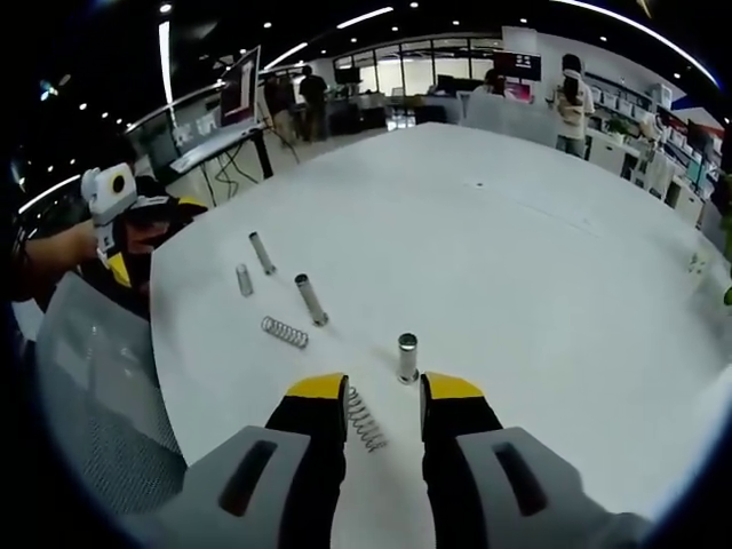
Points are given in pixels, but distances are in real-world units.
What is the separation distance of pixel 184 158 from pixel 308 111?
4.083m

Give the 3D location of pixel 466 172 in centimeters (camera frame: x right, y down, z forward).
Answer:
(19.5, -21.5, 46.8)

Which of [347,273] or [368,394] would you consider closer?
[368,394]

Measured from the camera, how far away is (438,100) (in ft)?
11.208

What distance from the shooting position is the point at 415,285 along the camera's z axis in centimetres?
24.8

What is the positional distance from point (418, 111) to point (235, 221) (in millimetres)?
4321

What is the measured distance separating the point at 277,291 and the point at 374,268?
11.6cm

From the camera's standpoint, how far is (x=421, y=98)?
3644 mm

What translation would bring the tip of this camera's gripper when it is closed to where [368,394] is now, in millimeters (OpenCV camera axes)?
(-10, 32, 44)

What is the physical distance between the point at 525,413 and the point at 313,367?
17.8cm

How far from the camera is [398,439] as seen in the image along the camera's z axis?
141 mm

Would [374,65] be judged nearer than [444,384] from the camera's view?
No

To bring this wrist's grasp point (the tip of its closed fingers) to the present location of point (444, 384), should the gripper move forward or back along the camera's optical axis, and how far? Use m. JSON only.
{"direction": "back", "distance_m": 0.035}

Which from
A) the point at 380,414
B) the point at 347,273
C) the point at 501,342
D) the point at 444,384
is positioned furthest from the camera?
the point at 347,273

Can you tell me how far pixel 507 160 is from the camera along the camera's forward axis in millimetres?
532

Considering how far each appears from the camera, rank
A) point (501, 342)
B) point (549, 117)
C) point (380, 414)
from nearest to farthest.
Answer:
point (380, 414) < point (501, 342) < point (549, 117)

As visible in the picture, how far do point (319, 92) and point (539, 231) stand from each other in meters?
4.794

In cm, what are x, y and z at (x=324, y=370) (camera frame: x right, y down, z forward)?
(-4.4, 8.3, 18.9)

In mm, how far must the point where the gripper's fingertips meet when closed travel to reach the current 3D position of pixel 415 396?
57

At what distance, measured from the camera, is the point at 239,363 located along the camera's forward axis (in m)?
0.197

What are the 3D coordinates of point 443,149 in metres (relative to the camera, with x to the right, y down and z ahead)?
(0.192, -0.351, 0.614)

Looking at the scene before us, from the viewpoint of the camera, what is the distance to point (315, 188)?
1.575 feet

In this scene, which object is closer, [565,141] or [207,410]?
[207,410]

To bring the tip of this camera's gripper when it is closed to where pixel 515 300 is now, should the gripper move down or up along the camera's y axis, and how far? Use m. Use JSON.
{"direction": "up", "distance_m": 0.033}

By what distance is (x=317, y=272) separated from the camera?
0.280 m

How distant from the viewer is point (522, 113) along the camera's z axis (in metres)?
0.744

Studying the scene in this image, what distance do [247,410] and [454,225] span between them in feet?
1.070
